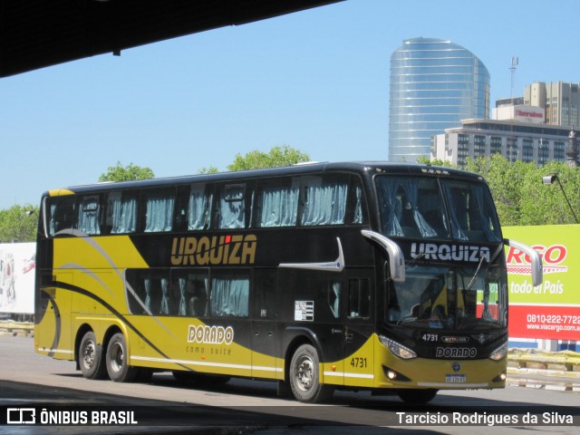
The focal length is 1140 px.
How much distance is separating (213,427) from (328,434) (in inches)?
59.1

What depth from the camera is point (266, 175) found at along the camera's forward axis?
844 inches

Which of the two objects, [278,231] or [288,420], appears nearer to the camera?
[288,420]

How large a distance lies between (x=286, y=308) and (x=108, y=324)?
19.6 feet

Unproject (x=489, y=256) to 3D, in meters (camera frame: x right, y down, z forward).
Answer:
(3.43, 0.68, 19.58)

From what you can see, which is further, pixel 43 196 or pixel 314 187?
pixel 43 196

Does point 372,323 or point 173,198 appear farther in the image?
point 173,198

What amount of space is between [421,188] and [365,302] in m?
2.17

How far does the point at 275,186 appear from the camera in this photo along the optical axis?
2114cm

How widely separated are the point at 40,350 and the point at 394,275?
12.1m

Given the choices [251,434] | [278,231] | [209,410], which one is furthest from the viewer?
[278,231]

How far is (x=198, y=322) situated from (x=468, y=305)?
5.99 meters

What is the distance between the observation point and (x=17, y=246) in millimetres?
55375

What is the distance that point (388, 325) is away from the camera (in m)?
18.5

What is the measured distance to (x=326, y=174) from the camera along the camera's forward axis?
792 inches

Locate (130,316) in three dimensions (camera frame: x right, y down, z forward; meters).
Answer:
(-3.42, 2.13, 24.47)

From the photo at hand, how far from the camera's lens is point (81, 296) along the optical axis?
1022 inches

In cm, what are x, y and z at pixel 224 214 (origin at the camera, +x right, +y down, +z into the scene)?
(-129, -6, 2230)

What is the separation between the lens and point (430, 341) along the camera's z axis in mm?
18578

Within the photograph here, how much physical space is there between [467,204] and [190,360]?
6.65 metres

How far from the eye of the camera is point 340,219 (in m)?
19.5

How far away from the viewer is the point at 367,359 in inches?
736

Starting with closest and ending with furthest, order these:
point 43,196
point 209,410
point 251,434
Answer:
point 251,434 < point 209,410 < point 43,196
